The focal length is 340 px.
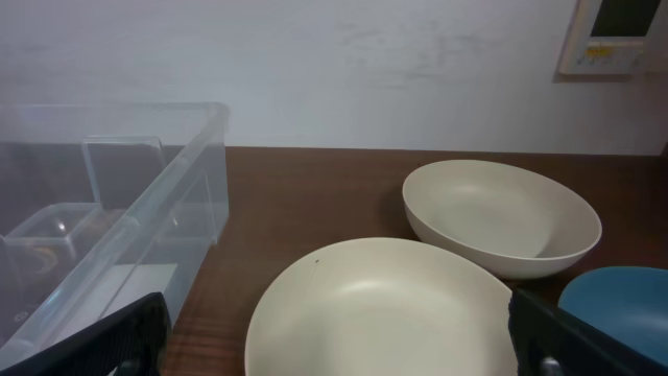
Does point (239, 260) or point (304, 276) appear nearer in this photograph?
point (304, 276)

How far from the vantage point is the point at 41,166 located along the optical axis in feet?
1.35

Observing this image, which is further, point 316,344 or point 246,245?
point 246,245

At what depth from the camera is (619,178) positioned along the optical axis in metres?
0.53

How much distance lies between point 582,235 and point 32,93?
2.840 ft

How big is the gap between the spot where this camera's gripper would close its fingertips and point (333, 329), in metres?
0.21

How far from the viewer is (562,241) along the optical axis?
36.0cm

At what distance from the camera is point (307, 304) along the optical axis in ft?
0.95

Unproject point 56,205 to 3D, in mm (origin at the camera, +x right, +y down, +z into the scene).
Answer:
(-353, 23, 432)

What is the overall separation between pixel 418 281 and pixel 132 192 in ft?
1.18

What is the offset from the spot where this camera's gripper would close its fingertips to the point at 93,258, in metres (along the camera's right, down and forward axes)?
(-0.125, 0.003, 0.082)

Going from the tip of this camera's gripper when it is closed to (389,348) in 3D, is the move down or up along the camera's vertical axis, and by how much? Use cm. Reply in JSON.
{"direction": "down", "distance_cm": 9.5}

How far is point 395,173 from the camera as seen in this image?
53.7cm

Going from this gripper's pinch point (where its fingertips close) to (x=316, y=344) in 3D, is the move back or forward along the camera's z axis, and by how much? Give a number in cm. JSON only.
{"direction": "forward", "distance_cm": 18.0}

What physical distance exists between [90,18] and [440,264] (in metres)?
0.65

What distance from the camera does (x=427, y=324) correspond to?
29.1 cm

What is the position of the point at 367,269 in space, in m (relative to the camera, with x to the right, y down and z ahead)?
(0.034, 0.077, 0.315)

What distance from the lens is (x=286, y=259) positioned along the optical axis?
365mm

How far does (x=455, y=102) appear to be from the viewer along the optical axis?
0.57m

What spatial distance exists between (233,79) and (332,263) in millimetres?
408

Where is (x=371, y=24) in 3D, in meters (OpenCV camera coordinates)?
(0.062, -0.253, 0.525)

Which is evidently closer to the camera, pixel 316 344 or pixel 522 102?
pixel 316 344

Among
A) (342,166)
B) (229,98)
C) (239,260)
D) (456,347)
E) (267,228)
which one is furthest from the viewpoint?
(229,98)

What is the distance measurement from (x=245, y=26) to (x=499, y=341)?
53.8 centimetres

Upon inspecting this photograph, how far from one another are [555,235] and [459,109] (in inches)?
10.93

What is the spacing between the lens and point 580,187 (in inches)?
19.72

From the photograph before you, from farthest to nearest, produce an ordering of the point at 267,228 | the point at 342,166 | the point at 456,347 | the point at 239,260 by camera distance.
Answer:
1. the point at 342,166
2. the point at 267,228
3. the point at 239,260
4. the point at 456,347
